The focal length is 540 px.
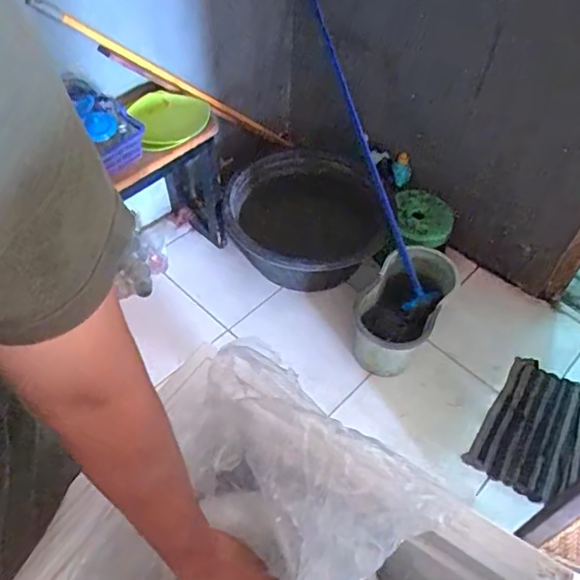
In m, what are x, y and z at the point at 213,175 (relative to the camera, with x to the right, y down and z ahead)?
(-0.243, -0.361, 1.715)

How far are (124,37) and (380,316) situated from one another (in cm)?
118.0

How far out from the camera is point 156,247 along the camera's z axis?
5.770 ft

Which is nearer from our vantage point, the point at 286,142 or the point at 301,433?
the point at 301,433

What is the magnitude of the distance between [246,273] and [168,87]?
61.2cm

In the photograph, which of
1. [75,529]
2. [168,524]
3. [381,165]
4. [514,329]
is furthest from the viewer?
[381,165]

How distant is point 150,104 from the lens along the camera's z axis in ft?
4.87

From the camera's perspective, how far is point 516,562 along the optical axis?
53.3cm

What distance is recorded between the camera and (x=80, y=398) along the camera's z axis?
36.9 cm

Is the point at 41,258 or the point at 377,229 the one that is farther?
the point at 377,229

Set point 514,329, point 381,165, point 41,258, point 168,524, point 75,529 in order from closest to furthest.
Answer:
point 41,258
point 168,524
point 75,529
point 514,329
point 381,165

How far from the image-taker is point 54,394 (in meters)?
0.36

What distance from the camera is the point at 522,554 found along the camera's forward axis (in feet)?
1.76

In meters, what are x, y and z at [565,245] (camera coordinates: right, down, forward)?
(0.800, -0.130, 1.582)

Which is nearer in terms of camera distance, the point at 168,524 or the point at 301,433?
the point at 168,524

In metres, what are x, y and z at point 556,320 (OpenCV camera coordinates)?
(0.789, 0.089, 1.614)

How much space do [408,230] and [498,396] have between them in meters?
0.56

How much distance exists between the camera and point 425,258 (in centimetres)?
157.3

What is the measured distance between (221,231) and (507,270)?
94.0cm

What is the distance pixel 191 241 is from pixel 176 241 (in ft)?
0.17

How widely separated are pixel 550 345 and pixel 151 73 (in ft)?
4.36

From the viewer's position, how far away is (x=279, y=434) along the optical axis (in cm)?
59.8

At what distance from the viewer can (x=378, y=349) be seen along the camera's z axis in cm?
143.5
